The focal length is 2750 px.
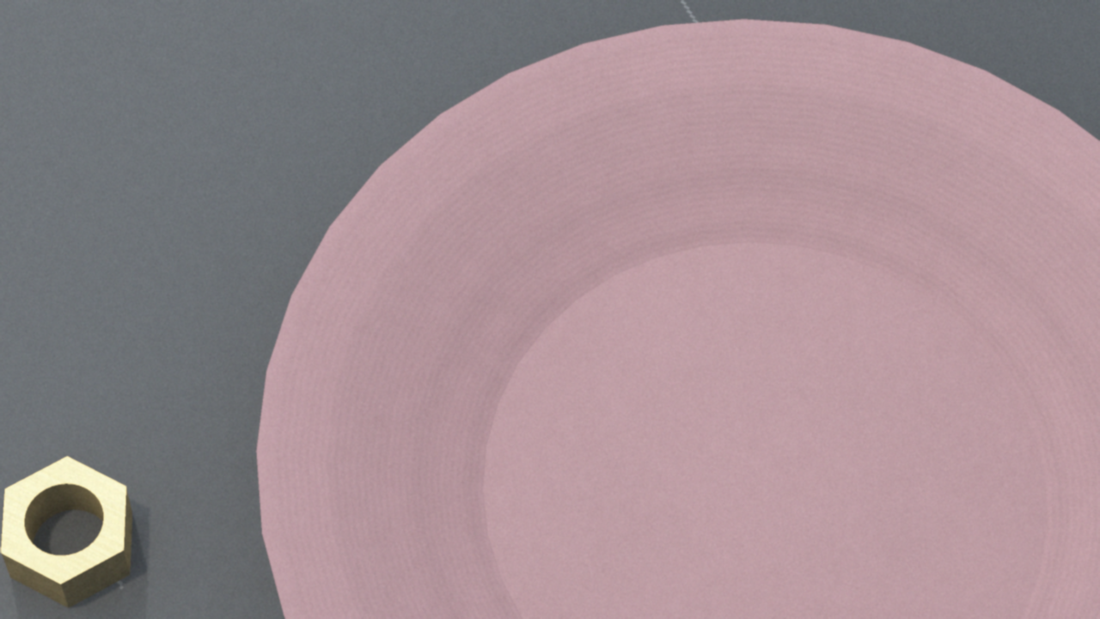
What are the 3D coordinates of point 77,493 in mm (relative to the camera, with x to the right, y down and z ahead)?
(-76, 30, 445)

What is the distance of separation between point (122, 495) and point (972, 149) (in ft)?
0.508

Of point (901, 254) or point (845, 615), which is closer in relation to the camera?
point (845, 615)

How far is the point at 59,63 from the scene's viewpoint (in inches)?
19.38

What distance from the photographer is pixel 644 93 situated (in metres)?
0.474

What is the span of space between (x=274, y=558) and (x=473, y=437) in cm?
4.4

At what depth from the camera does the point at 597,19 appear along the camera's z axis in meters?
0.500

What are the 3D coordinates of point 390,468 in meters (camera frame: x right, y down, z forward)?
(-0.026, 0.026, 0.443)

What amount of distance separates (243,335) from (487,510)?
54 mm

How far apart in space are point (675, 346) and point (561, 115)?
44 mm

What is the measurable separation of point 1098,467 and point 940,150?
0.062 meters

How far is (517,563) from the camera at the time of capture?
0.443m

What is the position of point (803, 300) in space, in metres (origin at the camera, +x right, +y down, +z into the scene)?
(0.043, -0.002, 0.468)

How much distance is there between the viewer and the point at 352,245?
45.4cm

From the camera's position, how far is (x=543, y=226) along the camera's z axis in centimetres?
46.7

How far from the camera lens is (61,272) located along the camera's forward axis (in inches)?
18.57

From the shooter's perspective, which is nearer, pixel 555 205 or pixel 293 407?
pixel 293 407

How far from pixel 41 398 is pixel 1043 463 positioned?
167 millimetres

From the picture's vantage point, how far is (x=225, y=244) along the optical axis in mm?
475

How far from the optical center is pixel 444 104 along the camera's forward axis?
1.609 ft
